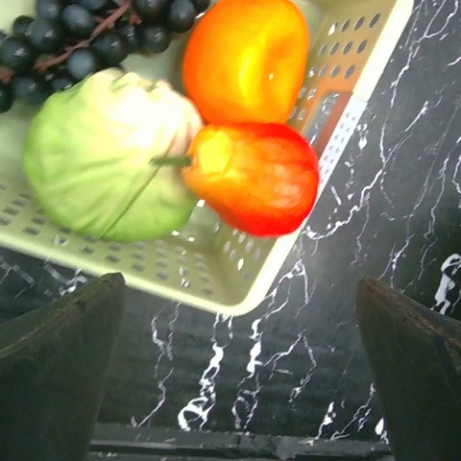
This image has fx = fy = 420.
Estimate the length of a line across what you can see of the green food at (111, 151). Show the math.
True size ≈ 8.5 cm
Edge pixels: (106, 238), (117, 70)
Size in the image = √((117 - 106)² + (238 - 70)²) = 168 px
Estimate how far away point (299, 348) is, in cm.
37.0
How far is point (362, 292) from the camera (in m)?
0.14
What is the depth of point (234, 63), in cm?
21.3
